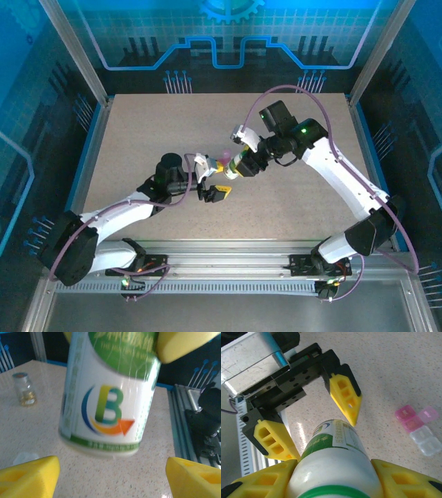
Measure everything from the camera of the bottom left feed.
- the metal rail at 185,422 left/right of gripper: right
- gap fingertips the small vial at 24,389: 16in
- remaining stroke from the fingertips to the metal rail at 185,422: 12in
